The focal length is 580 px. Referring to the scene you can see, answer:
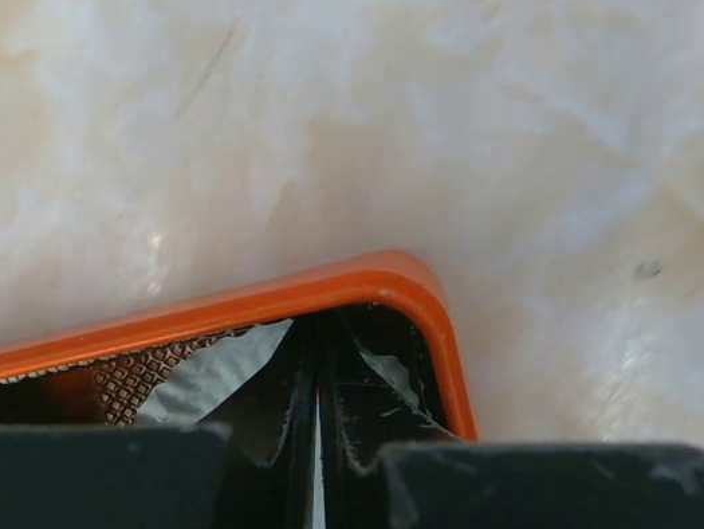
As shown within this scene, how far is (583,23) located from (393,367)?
9.5cm

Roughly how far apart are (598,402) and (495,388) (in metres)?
0.025

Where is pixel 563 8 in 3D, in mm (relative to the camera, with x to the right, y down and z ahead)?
(51, -61, 141)

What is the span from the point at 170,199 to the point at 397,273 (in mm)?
69

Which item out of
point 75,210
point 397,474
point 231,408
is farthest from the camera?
point 75,210

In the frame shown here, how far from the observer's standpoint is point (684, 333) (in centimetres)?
14.5

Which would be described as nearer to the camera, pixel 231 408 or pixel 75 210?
pixel 231 408

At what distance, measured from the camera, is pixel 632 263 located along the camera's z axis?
5.70 inches

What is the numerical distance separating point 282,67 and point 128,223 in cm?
6.1

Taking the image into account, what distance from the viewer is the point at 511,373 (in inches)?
5.94

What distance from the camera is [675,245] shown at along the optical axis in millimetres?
143

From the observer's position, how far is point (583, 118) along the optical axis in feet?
0.468

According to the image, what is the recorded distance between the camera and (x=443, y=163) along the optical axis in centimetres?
14.8

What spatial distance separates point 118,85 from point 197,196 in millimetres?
39

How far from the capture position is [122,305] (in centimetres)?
16.3

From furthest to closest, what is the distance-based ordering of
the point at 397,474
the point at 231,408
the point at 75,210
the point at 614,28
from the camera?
the point at 75,210 > the point at 614,28 > the point at 231,408 > the point at 397,474

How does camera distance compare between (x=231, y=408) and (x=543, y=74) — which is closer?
(x=231, y=408)

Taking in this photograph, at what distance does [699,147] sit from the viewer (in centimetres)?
14.0

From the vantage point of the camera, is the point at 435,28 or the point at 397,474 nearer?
the point at 397,474

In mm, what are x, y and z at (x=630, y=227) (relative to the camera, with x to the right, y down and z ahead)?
(67, -9, 144)

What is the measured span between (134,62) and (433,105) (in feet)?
0.271

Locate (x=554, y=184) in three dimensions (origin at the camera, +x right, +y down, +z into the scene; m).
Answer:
(0.049, -0.020, 0.145)

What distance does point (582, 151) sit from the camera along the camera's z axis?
0.143m
